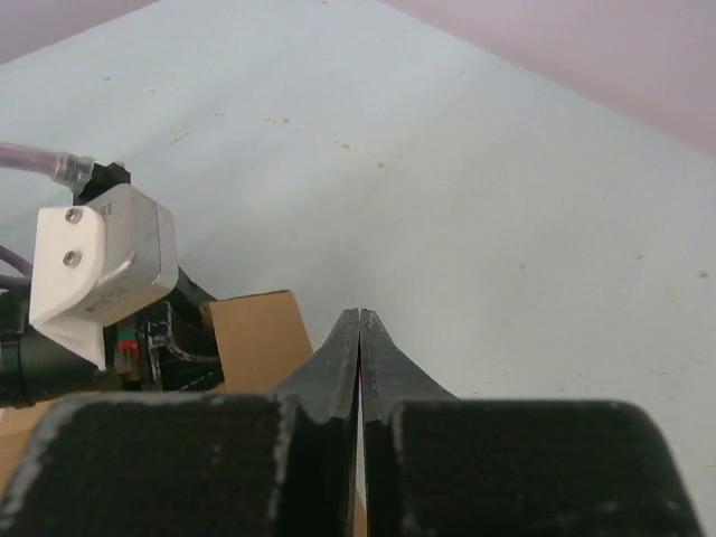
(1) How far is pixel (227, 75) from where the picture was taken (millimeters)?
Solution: 535 mm
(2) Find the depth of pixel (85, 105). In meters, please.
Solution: 0.488 m
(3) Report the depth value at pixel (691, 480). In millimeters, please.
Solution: 306 mm
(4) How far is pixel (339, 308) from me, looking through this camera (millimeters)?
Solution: 367 mm
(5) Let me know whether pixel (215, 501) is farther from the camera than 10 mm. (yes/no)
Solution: yes
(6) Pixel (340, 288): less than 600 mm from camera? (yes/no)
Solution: yes
